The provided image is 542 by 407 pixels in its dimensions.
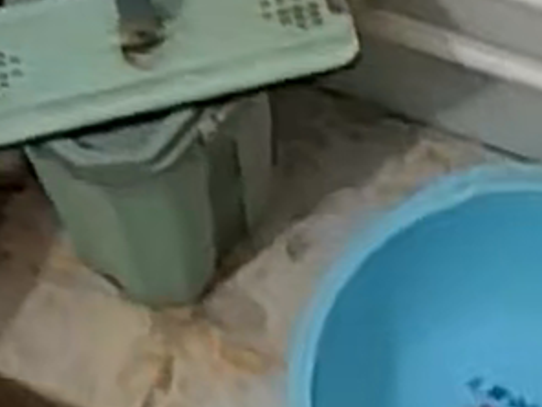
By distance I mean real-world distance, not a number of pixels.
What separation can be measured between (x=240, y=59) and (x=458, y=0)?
0.851ft

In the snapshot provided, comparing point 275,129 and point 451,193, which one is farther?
point 275,129

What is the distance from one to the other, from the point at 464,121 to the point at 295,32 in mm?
422

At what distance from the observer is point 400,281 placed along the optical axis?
4.418 ft

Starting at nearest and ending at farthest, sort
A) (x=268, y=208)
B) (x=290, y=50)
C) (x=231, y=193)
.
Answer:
(x=290, y=50) → (x=231, y=193) → (x=268, y=208)

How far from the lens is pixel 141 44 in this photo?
113.9cm

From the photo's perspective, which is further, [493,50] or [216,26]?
[493,50]

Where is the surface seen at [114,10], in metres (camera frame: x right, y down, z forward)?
(-0.125, -0.155, 1.155)

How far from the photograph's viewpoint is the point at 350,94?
1.561 m

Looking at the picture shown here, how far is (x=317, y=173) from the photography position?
5.047 ft

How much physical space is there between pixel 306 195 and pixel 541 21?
365 mm

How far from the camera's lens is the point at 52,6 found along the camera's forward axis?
45.57 inches

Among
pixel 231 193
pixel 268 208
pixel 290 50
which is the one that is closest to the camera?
pixel 290 50

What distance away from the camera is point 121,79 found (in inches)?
44.91

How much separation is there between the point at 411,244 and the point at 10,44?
42.3 cm

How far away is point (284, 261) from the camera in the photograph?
1.499 meters

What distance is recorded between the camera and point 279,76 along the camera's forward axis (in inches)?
44.87

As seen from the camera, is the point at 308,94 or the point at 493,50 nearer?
the point at 493,50

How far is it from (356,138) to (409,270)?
0.801ft

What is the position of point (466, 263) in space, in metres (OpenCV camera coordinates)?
(0.178, 0.054, 1.325)

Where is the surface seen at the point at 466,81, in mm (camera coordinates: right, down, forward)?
(203, -127, 1506)

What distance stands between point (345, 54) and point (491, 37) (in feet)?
0.763

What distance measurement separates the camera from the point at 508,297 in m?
1.302
